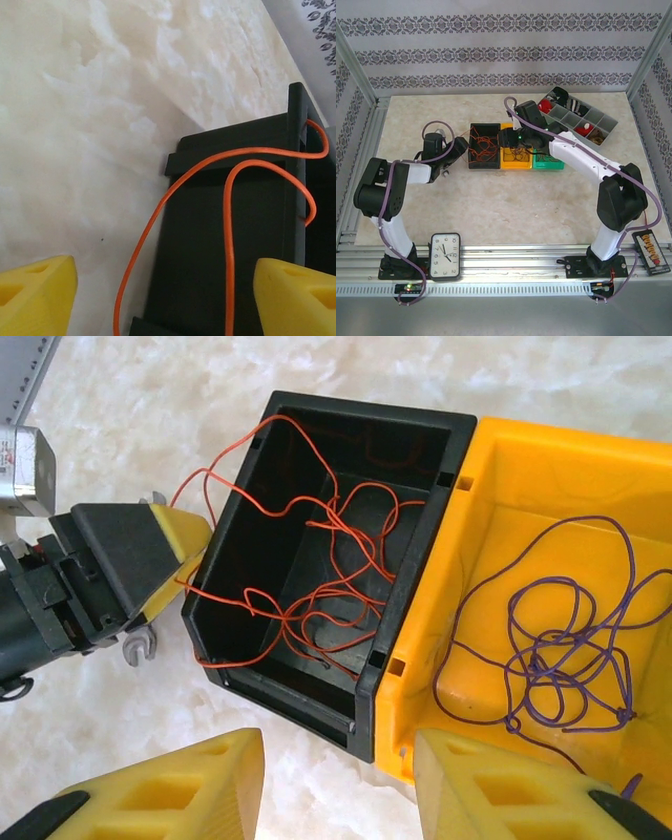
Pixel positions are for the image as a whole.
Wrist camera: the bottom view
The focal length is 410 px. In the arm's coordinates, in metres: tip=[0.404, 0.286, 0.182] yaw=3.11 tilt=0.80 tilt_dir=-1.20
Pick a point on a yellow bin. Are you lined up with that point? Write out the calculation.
Yellow bin: at (547, 462)
Spot straight below the gripper: (441, 722)
Gap right in the image: about 0.065 m
Gap up in the image: about 0.116 m
Image right, in the arm's axes = (cos(yaw), sin(yaw)) = (cos(3.11), sin(3.11)) = (-1.000, 0.032)
Image up, in the arm's axes = (-sin(yaw), cos(yaw)) = (-0.032, -1.000)
Move = gap right * image right + gap up * image up = 0.065 * (-1.000, 0.032) + 0.116 * (-0.032, -1.000) = (-0.069, -0.114) m
Target = tip + move = (0.404, 0.286) + (-0.069, -0.114) = (0.335, 0.172) m
Length of the move = sqrt((-0.069)^2 + (-0.114)^2) = 0.133 m
Lined up (within 0.02 m)? 0.133 >= 0.02, so no
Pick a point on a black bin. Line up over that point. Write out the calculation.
Black bin: at (415, 572)
Spot straight below the gripper: (441, 722)
Gap right in the image: about 0.004 m
Gap up in the image: about 0.067 m
Image right, in the arm's axes = (cos(yaw), sin(yaw)) = (cos(3.11), sin(3.11)) = (-1.000, 0.032)
Image up, in the arm's axes = (-sin(yaw), cos(yaw)) = (-0.032, -1.000)
Move = gap right * image right + gap up * image up = 0.004 * (-1.000, 0.032) + 0.067 * (-0.032, -1.000) = (-0.006, -0.067) m
Target = tip + move = (0.404, 0.286) + (-0.006, -0.067) = (0.398, 0.219) m
Length of the move = sqrt((-0.006)^2 + (-0.067)^2) = 0.067 m
Lined up already (within 0.02 m)? 0.067 >= 0.02, so no
